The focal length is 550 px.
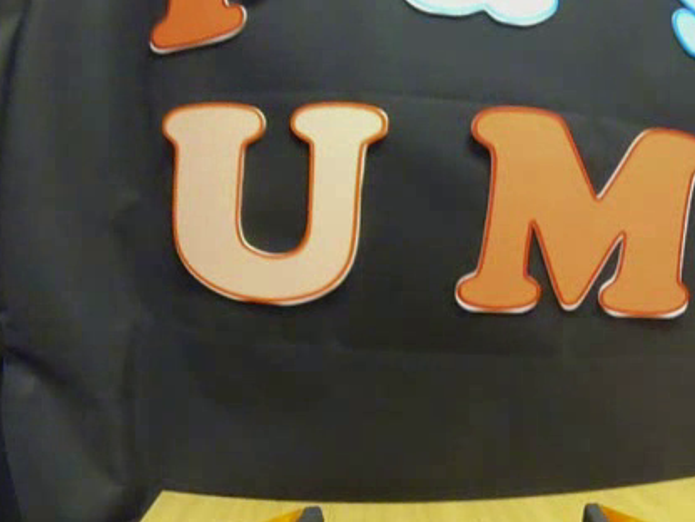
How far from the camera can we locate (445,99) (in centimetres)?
68.3

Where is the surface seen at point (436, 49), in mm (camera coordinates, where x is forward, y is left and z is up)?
(669, -110, 328)

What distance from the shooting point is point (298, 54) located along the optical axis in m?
0.688

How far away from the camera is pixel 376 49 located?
2.219ft

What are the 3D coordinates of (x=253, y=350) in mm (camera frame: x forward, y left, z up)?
(773, 143, -147)

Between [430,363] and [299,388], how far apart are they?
0.201 m

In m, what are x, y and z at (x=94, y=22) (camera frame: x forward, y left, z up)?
(0.728, 0.435, 0.436)

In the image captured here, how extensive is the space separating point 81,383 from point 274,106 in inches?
22.84

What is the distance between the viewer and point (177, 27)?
0.719m

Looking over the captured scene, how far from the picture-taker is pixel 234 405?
0.795 metres

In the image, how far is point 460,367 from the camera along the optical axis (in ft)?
2.476

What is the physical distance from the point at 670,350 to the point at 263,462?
705 mm

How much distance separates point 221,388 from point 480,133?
0.566m

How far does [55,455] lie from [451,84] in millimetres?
900

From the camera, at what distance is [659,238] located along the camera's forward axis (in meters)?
0.694

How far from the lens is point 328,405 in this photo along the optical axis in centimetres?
78.4

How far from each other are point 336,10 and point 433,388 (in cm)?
63.6

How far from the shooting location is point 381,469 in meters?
0.801
